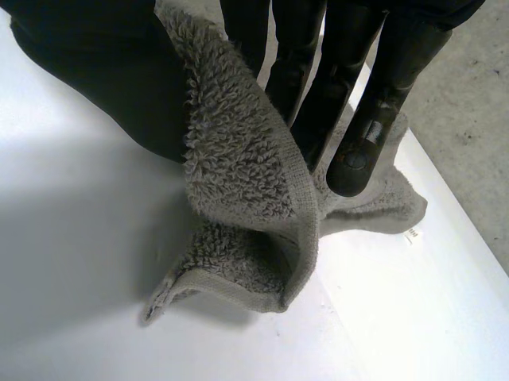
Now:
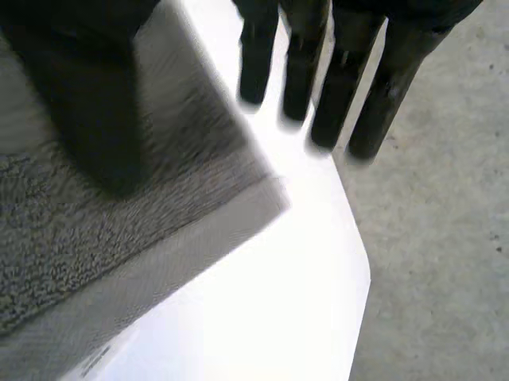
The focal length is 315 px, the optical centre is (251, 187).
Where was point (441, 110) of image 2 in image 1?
out of view
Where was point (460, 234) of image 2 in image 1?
out of view
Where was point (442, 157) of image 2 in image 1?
out of view
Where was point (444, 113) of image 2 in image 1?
out of view
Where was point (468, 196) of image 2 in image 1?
out of view
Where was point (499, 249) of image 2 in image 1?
out of view
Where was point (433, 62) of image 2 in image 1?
out of view
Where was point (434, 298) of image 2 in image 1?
out of view
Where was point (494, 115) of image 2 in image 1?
out of view
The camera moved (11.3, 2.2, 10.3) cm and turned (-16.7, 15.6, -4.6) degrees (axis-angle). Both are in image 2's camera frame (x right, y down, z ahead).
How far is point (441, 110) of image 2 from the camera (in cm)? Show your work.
Same point in image 1: out of view, so can't triangulate
Depth by eye ≈ 49.8 cm
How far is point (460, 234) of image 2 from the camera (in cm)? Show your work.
Same point in image 1: out of view, so can't triangulate
Depth by eye ≈ 54.2 cm
